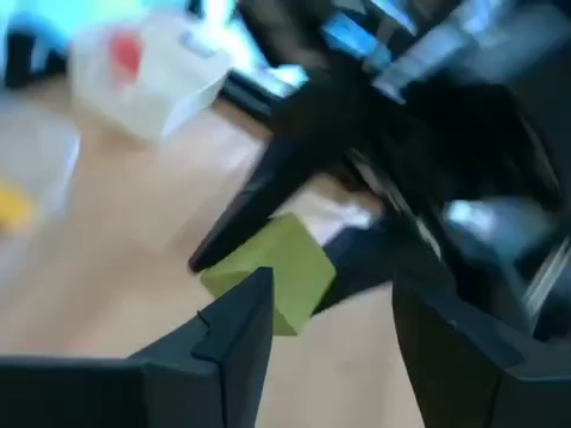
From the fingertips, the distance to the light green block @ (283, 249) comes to 32 millimetres.
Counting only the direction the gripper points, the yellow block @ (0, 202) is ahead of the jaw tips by 218 millimetres.
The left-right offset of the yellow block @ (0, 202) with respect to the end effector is 267 millimetres to the left.
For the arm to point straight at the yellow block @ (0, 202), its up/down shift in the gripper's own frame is 45 millimetres down.
